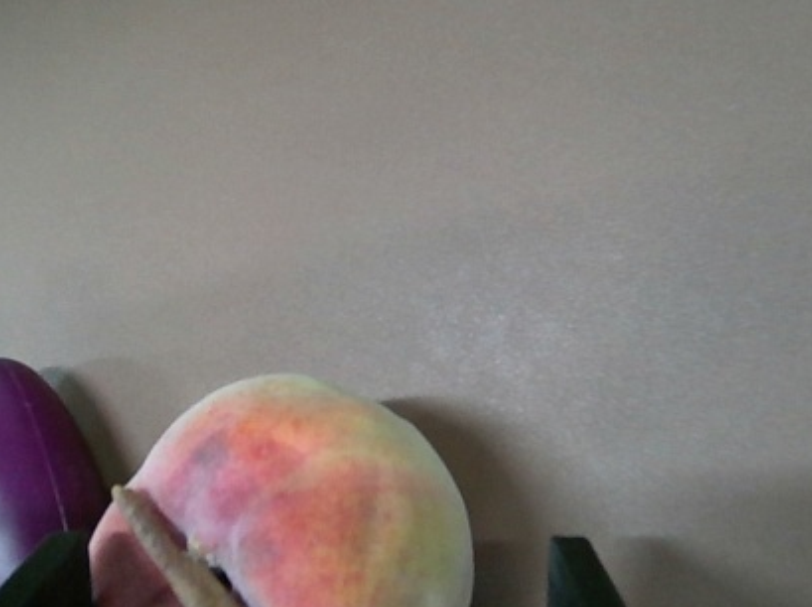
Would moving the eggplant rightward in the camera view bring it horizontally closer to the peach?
yes
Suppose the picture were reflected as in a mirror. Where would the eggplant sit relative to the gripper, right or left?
right
